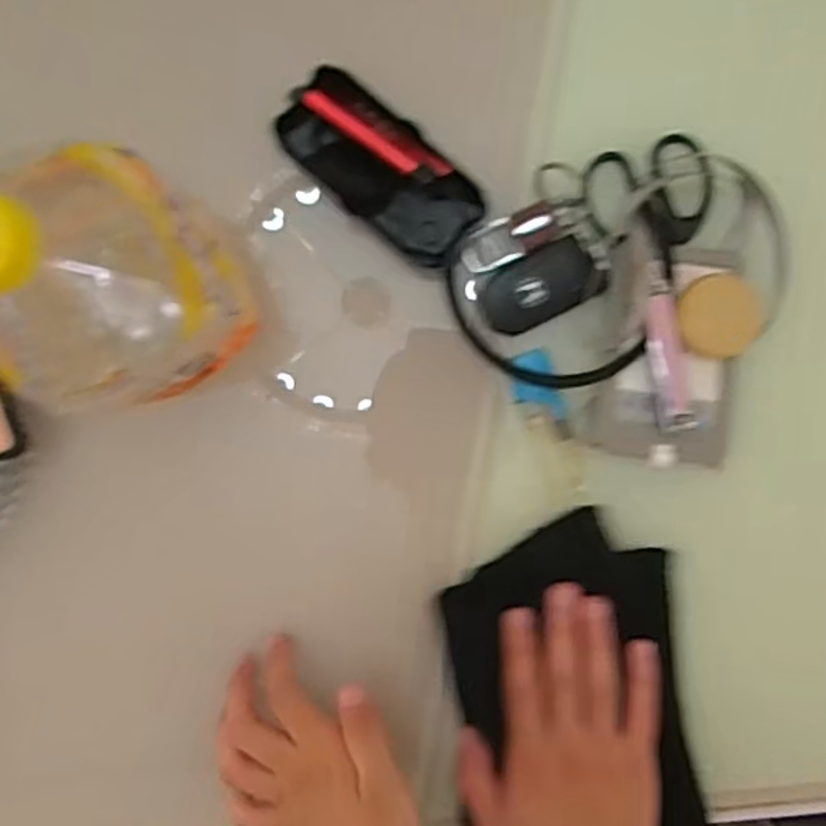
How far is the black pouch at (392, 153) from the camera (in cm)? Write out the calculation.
Opposite edges: (291, 91), (460, 237)
Real span ≈ 11.2 cm
Span in the image = sqrt((460 - 291)^2 + (237 - 91)^2) = 223 px
Focal length ≈ 820 px
Distance from the camera = focal length * real span / span in the image = 820 * 11.2 / 223 = 41.2 cm
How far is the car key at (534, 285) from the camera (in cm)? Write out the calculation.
Opposite edges: (481, 318), (593, 259)
Real span ≈ 6.4 cm
Span in the image = sqrt((593 - 481)^2 + (318 - 259)^2) = 127 px
Distance from the camera = focal length * real span / span in the image = 820 * 6.4 / 127 = 41.3 cm
